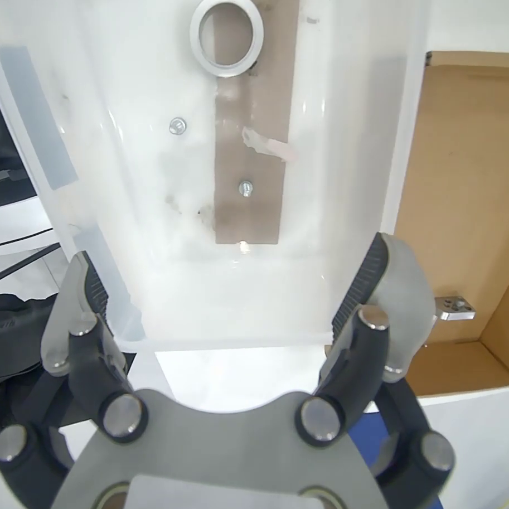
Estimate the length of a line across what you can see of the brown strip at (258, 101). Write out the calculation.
Real span ≈ 5.7 cm
Opposite edges: (216, 101), (290, 101)
Span in pixels = 290 - 216 = 74 px
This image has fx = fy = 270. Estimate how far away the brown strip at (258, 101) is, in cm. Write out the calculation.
Distance = focal length × real span / span in pixels = 270 × 5.7 / 74 = 20.8 cm
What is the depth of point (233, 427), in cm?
5.8
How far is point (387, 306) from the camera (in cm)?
8.6
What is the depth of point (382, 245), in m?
0.099
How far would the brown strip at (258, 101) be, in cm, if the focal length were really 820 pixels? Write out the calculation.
Distance = focal length × real span / span in pixels = 820 × 5.7 / 74 = 63.2 cm
